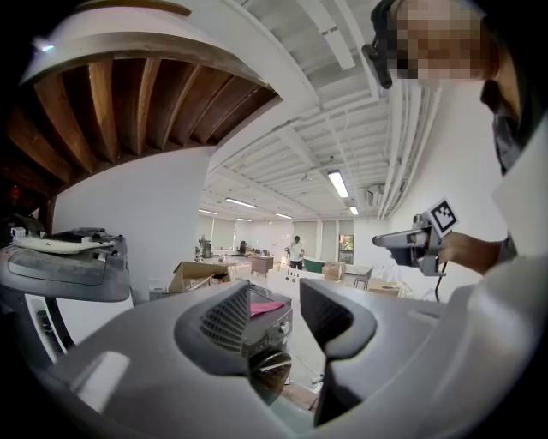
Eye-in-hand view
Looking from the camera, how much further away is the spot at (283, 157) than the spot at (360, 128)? Approx. 0.86 metres.
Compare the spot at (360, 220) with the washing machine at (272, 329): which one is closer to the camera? The washing machine at (272, 329).
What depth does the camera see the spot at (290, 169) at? Approx. 2.49 metres.
